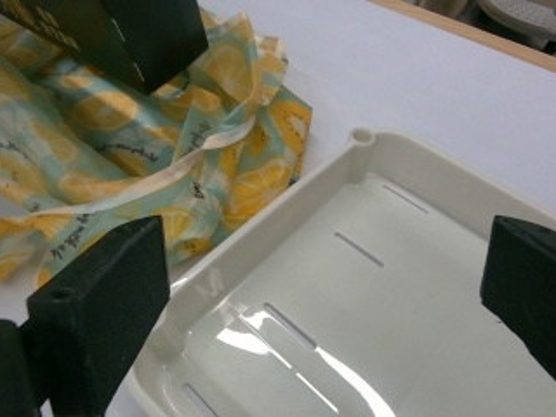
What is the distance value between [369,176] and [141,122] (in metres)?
0.176

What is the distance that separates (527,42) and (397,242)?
69.09 inches

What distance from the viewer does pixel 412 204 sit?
245 millimetres

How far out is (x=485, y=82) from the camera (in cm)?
33.8

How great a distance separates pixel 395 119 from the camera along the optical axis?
0.994 ft

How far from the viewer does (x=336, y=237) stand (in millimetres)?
228

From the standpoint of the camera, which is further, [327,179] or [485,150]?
[485,150]

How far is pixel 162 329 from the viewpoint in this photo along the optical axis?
0.562ft

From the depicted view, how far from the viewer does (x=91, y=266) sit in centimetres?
7.1

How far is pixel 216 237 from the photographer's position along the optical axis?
0.205 m

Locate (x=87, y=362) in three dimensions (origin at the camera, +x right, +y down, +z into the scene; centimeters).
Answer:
(-3.1, 2.6, 6.4)

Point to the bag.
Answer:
(101,146)

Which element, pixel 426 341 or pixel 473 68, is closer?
pixel 426 341

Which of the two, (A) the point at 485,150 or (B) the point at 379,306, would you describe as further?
(A) the point at 485,150

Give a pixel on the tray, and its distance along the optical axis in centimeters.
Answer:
(334, 174), 23.3 centimeters

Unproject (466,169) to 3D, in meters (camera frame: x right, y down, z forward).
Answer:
(0.111, -0.023, 0.218)

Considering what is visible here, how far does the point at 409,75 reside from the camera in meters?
0.342

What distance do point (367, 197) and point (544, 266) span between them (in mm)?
175

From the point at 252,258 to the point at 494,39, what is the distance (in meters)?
0.396
